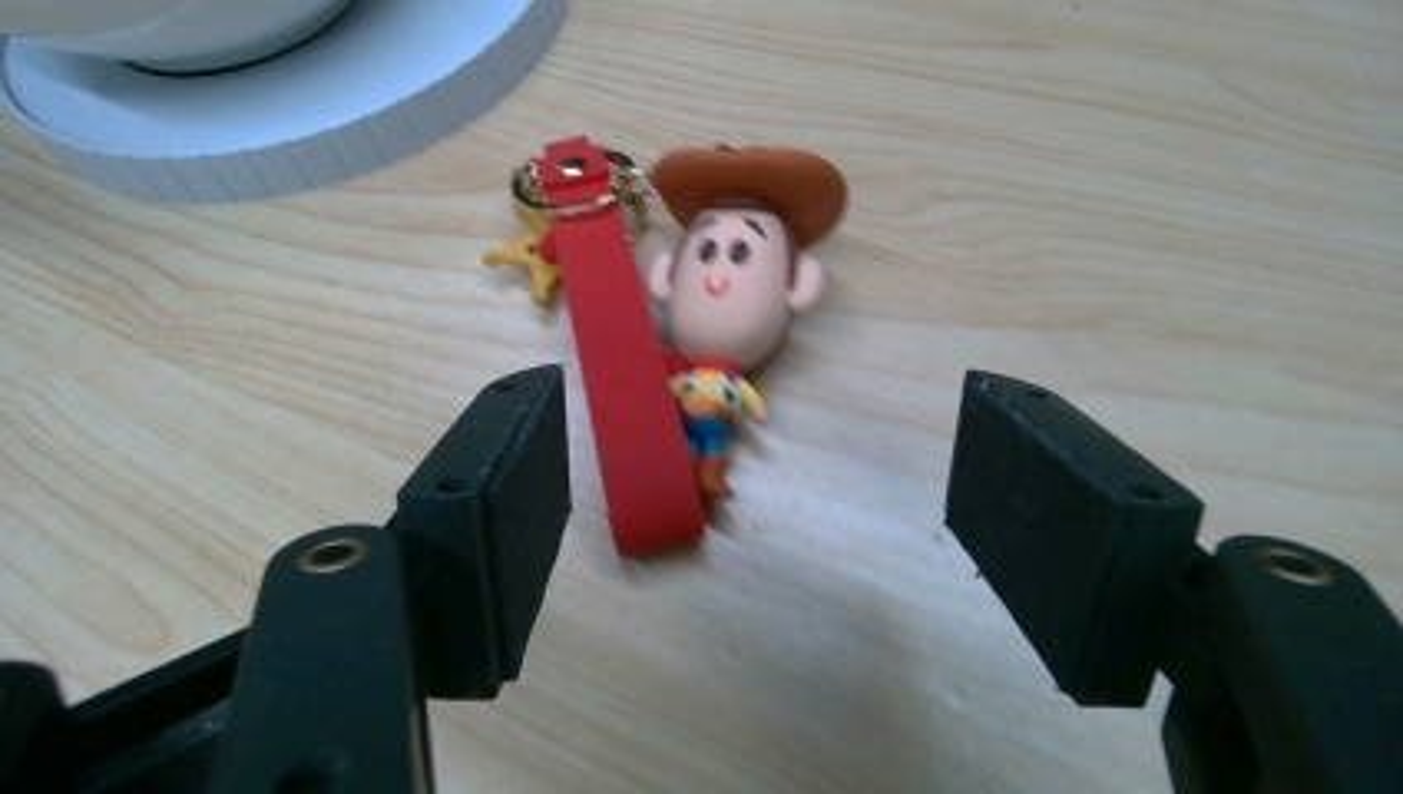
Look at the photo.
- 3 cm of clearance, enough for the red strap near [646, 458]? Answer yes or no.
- Yes.
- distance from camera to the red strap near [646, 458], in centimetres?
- 12.8 cm.
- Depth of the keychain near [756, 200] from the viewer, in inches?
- 5.7 in.
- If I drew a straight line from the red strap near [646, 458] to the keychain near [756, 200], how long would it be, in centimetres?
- 5.7 cm.
